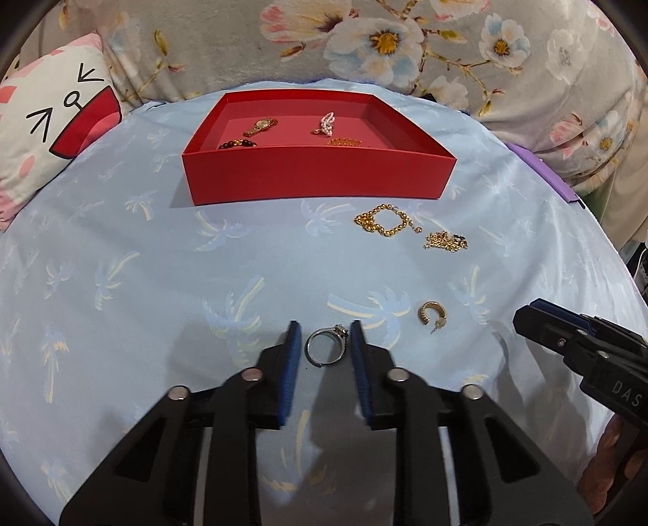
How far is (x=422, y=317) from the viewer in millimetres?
141

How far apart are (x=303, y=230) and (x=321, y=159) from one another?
0.057m

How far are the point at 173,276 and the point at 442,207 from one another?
0.793ft

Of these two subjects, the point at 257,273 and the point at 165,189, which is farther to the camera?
the point at 165,189

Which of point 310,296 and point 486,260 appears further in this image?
point 486,260

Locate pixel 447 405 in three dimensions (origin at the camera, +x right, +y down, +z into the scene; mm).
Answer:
(40, 46, 64)

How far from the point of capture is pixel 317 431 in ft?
0.316

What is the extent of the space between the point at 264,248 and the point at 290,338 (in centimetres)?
7.9

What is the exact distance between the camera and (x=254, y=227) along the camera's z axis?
17.8cm

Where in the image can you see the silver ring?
(326, 347)

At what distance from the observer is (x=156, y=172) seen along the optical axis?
0.726 ft

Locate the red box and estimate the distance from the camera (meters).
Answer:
[316,174], 0.191 meters

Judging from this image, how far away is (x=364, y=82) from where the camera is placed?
45.8 centimetres

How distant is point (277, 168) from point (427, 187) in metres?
0.143

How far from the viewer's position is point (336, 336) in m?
0.129

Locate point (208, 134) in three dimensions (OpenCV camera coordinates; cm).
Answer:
(-12.2, -13.6, 21.8)

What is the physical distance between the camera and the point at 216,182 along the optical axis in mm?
176

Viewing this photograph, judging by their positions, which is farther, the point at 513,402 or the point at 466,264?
the point at 466,264

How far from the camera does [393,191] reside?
0.218 meters
